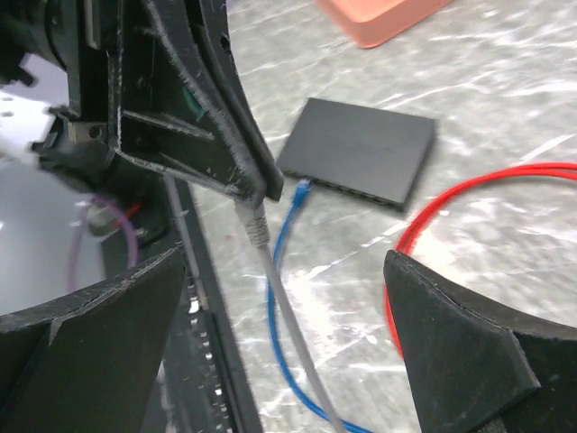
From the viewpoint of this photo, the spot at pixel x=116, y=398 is 10 cm away.
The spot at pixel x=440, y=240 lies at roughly 34 cm from the camera.
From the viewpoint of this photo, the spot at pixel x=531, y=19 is 39 cm away.
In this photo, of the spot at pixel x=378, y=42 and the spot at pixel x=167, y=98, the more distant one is the spot at pixel x=378, y=42.
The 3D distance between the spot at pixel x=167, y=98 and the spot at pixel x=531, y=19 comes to 43 cm.
